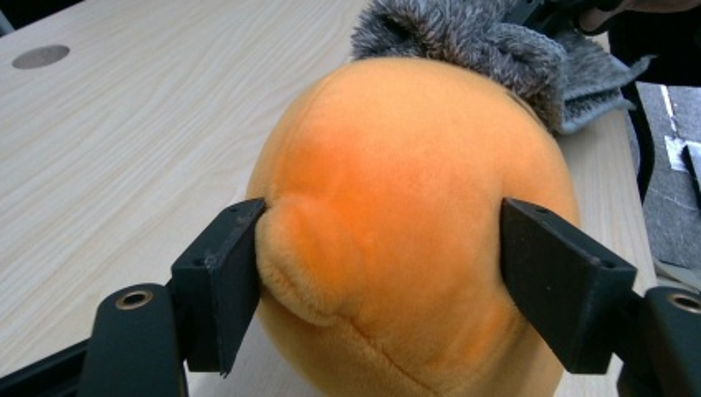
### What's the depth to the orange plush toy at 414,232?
Approx. 8.5 cm.

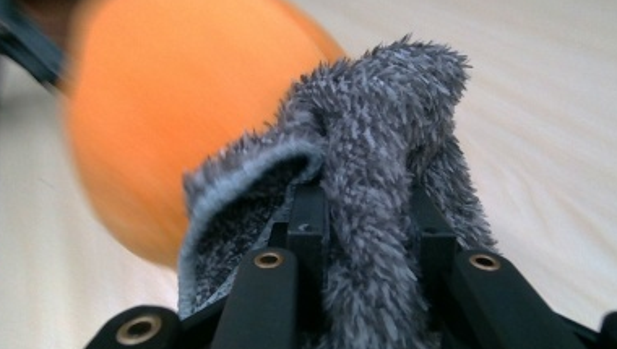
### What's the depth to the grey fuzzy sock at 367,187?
Approx. 7.8 cm.

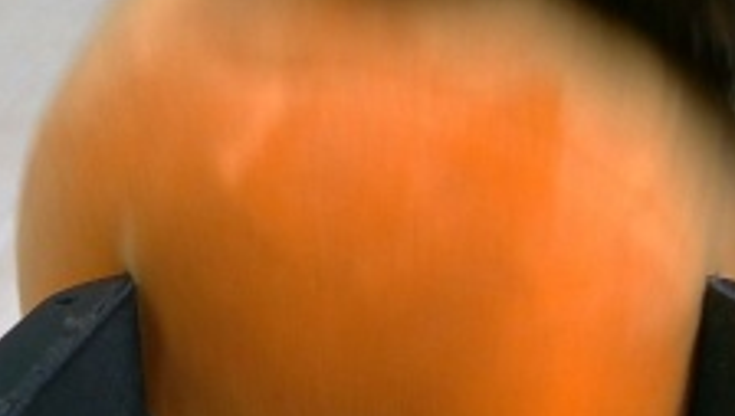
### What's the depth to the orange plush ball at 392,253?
Approx. 7.4 cm.

